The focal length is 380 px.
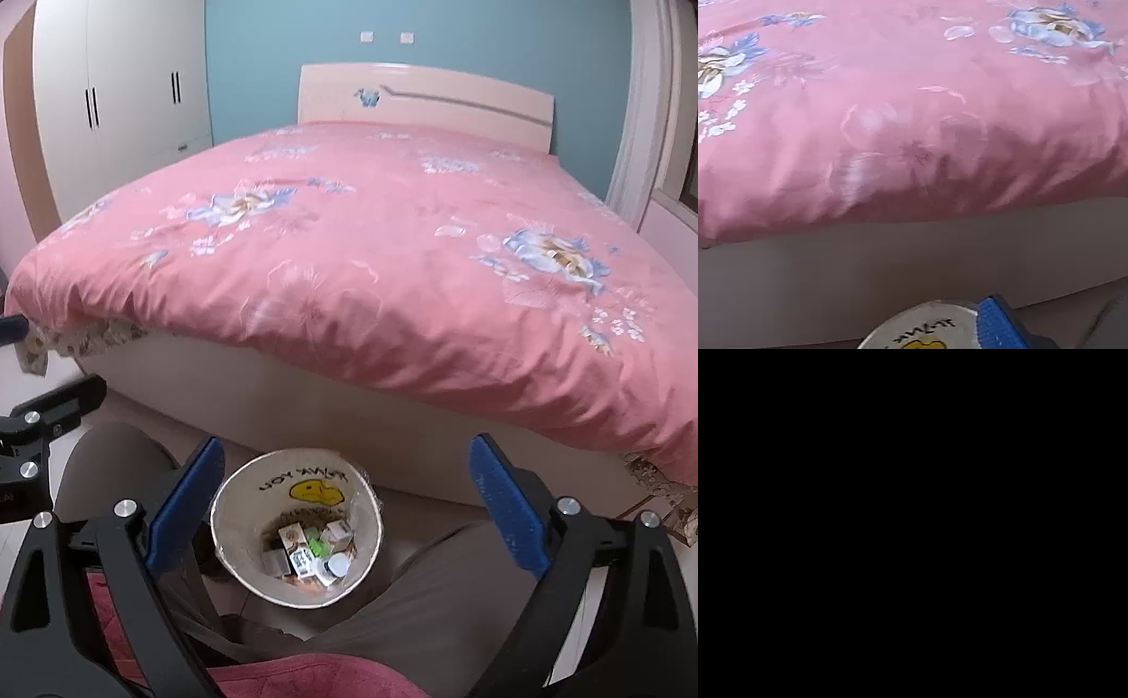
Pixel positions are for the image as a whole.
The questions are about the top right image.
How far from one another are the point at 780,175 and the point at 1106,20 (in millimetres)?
686

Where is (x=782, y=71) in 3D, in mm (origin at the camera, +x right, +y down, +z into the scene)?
(-162, -134, 449)

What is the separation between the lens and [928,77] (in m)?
0.394

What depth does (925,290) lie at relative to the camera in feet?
2.068

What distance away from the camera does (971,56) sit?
0.447 m

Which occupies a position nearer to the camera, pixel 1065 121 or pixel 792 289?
pixel 1065 121

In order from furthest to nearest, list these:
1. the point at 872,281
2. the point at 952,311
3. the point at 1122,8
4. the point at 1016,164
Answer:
1. the point at 1122,8
2. the point at 872,281
3. the point at 952,311
4. the point at 1016,164

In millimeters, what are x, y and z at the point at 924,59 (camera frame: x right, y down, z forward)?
(18, -146, 464)

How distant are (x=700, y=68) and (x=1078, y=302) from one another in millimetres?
887

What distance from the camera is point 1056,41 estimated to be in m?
0.526

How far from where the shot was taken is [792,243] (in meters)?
0.471

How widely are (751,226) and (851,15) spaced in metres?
0.462

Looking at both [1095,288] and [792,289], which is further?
[1095,288]

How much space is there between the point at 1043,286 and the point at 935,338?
0.962 feet

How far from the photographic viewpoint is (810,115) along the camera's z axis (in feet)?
1.164

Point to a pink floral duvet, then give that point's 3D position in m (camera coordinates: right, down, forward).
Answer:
(862,86), at (-0.052, -0.094, 0.390)

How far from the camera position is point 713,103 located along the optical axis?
40.6 cm

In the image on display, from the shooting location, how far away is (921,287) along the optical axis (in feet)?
2.028
